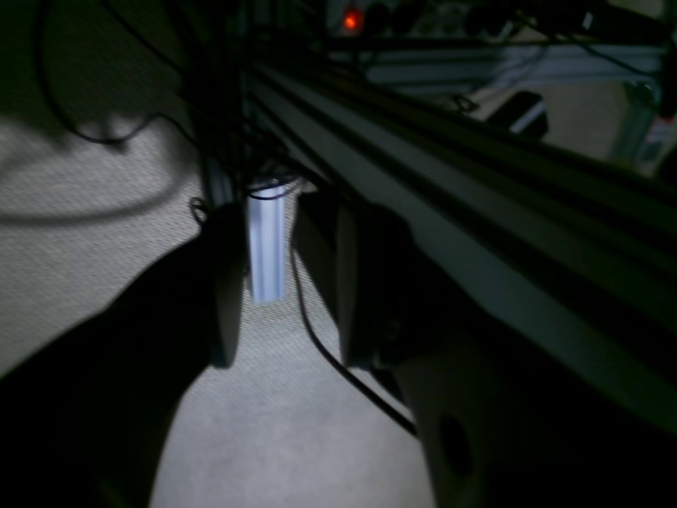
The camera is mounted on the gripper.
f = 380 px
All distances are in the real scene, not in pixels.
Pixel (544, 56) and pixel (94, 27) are 27.7 inches apart.
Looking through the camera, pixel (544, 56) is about 27.0 inches away.
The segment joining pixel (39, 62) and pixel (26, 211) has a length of 8.9 inches.
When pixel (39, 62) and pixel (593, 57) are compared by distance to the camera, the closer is pixel (39, 62).
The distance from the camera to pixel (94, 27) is 19.0 inches.
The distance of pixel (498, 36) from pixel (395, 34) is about 7.4 inches.
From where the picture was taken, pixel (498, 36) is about 26.1 inches away.
